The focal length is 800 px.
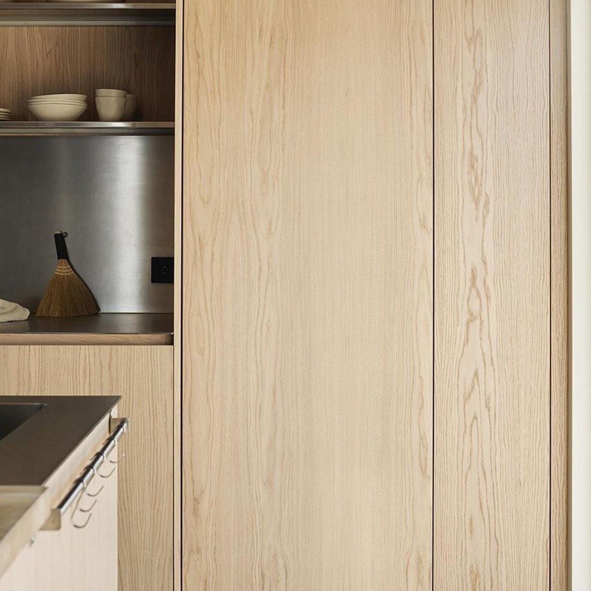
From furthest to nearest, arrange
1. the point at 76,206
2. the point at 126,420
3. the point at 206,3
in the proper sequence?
the point at 76,206
the point at 206,3
the point at 126,420

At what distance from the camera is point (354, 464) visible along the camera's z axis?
2254mm

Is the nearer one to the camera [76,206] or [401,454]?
[401,454]

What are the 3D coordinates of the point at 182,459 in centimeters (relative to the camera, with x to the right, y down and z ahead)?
(-32, 46, 225)

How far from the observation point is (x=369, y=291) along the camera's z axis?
2.24 meters

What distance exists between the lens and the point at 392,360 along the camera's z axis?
224cm

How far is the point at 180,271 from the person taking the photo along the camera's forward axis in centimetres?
224

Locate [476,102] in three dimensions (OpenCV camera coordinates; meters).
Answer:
(0.51, -0.54, 2.22)

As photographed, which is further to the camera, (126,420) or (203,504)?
(203,504)

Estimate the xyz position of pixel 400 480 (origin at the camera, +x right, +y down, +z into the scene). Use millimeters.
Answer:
(295, 519, 2258)

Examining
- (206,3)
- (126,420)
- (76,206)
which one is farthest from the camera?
(76,206)

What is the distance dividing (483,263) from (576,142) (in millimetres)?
422

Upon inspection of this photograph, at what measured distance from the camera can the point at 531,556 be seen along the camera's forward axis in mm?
2280

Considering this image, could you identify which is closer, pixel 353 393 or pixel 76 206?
pixel 353 393

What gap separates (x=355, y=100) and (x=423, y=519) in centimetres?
119

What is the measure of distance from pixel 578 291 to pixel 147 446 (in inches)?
50.5

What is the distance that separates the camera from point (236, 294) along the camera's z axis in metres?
2.24

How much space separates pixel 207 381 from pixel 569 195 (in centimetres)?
114

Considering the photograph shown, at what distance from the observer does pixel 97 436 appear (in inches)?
52.3

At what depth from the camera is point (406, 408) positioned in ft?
7.38

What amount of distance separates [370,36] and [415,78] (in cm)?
17

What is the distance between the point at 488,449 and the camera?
2.26 m

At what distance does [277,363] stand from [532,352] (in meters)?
0.72
